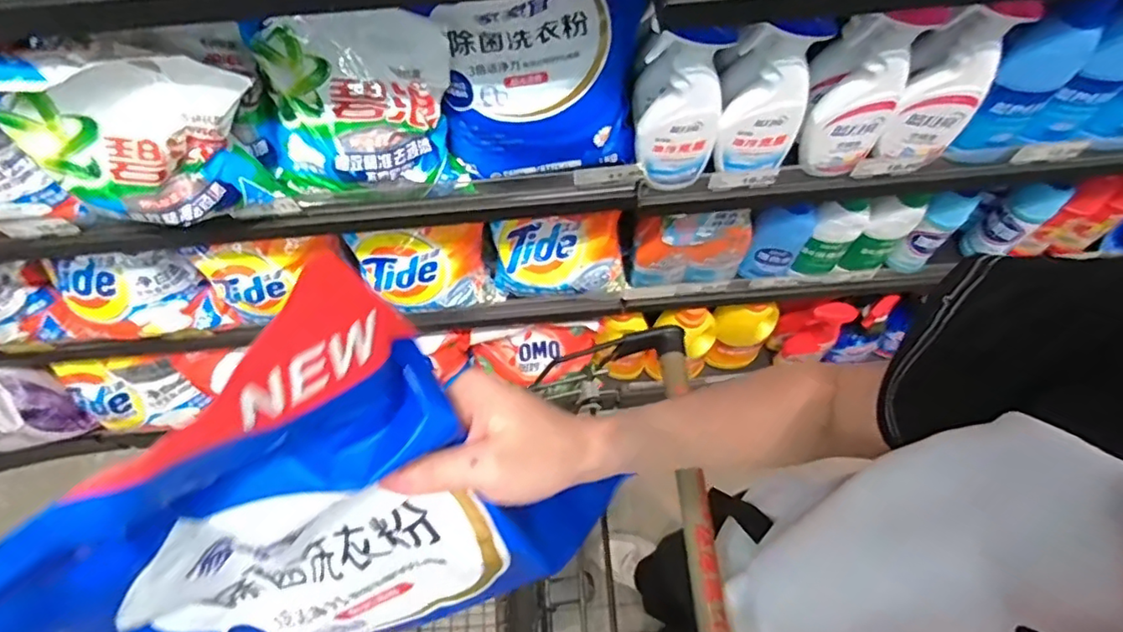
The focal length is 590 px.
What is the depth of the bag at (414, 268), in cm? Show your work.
Opposite edges: (343, 235), (503, 299)
True size ≈ 28.5 cm
Size in pixels = √((503 − 343)² + (299 − 235)²) = 172 px
Depth = focal length × true size ÷ size in pixels = 590 × 28.5 ÷ 172 = 97.8 cm
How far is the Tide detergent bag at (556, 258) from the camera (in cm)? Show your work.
Opposite edges: (495, 263), (622, 253)
True size ≈ 21.4 cm
Size in pixels = √((622 − 495)² + (263 − 253)²) = 127 px
Depth = focal length × true size ÷ size in pixels = 590 × 21.4 ÷ 127 = 99.4 cm
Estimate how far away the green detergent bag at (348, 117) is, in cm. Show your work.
Opposite edges: (247, 45), (449, 45)
True size ≈ 24.0 cm
Size in pixels = 449 − 247 = 202 px
Depth = focal length × true size ÷ size in pixels = 590 × 24.0 ÷ 202 = 70.1 cm
